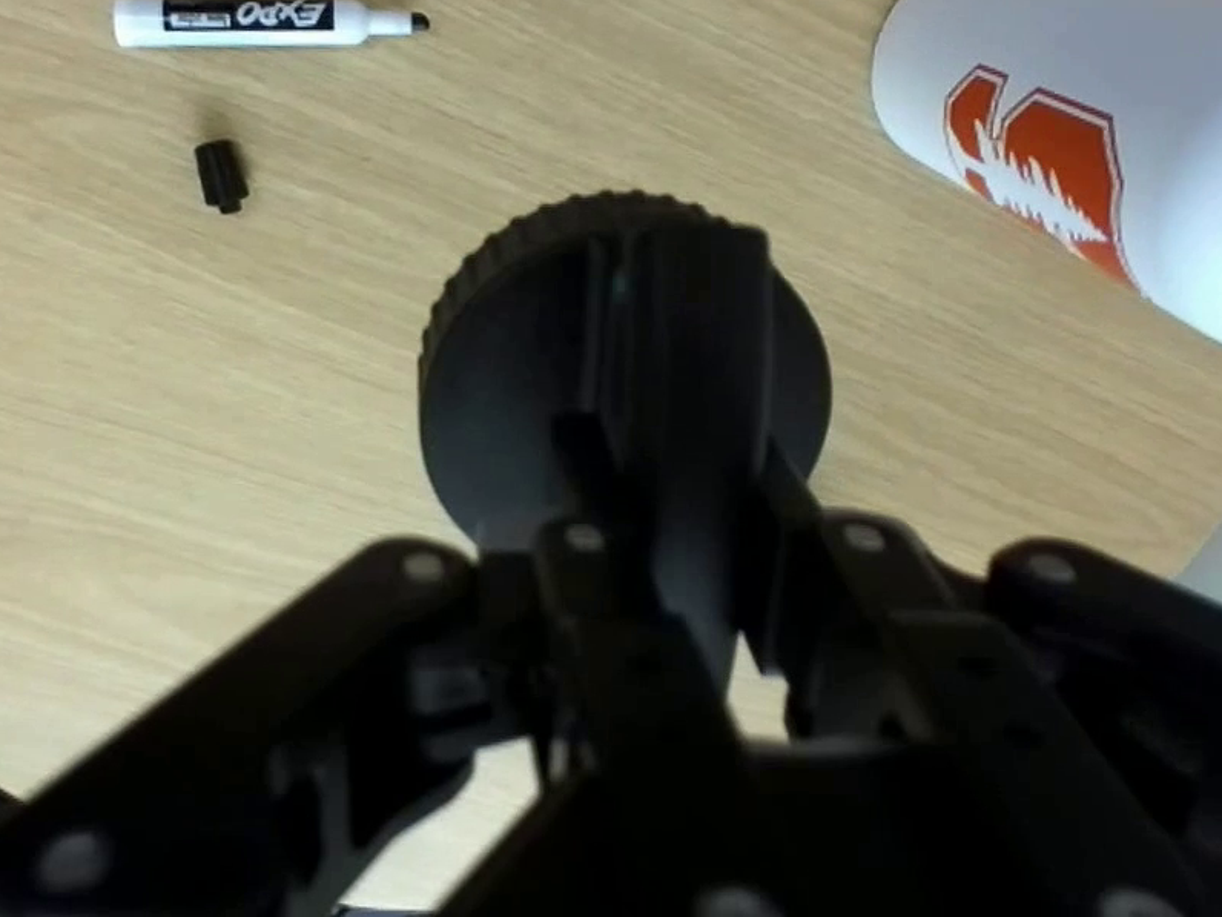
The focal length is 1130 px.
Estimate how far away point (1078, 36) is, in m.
0.35
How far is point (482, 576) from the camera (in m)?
0.13
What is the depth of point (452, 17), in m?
0.45
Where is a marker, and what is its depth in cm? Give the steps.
Location: (157, 20)
Endpoints: (112, 21), (427, 21)
Span in the image = 427 - 112 = 315 px
True span ≈ 11.9 cm
Distance = focal length * true span / span in the image = 1130 * 11.9 / 315 = 42.7 cm
